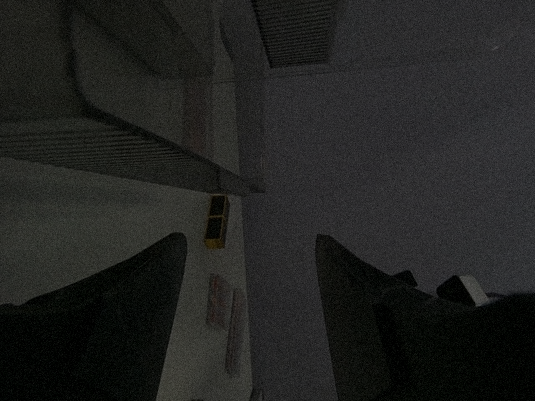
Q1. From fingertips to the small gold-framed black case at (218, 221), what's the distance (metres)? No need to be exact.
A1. 0.29 m

